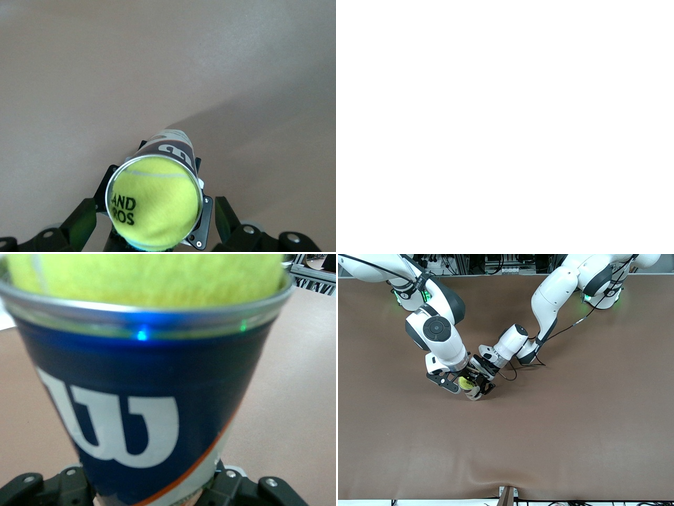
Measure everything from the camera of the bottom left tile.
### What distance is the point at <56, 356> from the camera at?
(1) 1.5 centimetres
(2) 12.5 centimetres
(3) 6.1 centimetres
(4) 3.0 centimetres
(3) 6.1 centimetres

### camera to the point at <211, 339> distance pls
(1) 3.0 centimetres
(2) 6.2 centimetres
(2) 6.2 centimetres

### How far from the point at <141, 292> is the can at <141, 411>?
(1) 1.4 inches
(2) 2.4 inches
(1) 1.4 inches

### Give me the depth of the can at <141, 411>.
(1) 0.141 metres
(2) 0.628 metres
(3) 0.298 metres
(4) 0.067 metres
(4) 0.067 metres

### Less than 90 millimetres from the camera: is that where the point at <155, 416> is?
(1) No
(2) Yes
(2) Yes

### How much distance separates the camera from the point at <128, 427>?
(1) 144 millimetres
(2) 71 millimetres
(2) 71 millimetres

